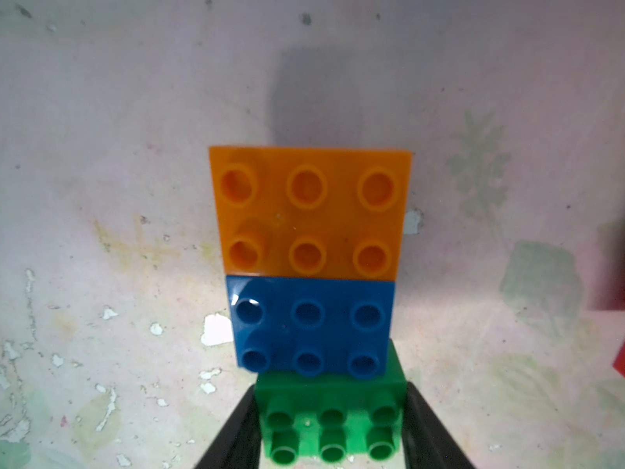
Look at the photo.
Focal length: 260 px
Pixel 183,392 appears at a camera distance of 14.6 centimeters.
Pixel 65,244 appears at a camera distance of 12.1 centimeters.
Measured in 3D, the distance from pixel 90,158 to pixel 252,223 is 8.7 centimeters.
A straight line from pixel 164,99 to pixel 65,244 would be 7.8 centimeters long.
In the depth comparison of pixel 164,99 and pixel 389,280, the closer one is pixel 389,280.
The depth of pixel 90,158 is 10.8 centimeters.
